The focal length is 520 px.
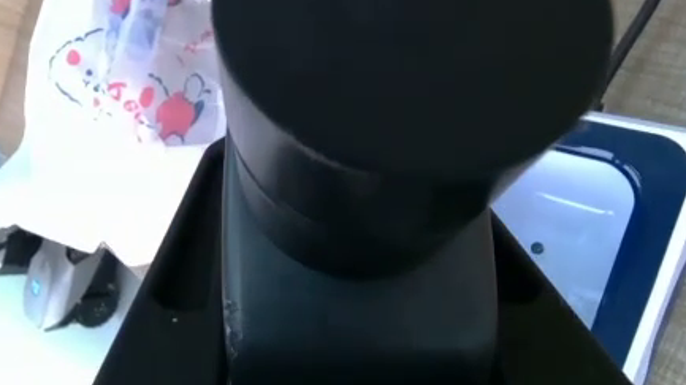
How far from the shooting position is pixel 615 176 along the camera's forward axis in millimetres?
173

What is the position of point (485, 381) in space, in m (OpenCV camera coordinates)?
(0.019, 0.026, 0.076)

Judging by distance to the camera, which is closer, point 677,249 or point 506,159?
point 506,159

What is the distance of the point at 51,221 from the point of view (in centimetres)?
30.2

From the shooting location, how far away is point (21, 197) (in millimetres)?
301

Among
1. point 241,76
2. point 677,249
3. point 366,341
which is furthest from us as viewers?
point 677,249

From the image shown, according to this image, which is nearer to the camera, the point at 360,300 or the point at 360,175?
the point at 360,175

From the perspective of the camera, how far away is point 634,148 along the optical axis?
16.8 centimetres

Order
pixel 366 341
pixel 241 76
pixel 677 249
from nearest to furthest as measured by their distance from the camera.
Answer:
pixel 241 76, pixel 366 341, pixel 677 249

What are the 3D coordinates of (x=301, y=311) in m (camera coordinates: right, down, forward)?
(-0.006, 0.015, 0.066)

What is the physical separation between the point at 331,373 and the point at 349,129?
0.039 meters

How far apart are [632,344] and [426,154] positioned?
156 mm

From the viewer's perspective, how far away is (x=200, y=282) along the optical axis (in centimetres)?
8.4

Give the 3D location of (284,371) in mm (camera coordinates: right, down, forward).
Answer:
(-8, 23, 66)

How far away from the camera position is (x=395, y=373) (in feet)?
0.228

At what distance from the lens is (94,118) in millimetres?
349

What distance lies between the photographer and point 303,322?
0.066m

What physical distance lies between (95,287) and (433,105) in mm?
1569

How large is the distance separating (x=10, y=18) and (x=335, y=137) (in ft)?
2.158

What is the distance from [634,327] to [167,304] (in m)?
0.145

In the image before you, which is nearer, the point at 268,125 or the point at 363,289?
the point at 268,125

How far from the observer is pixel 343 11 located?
0.143 feet
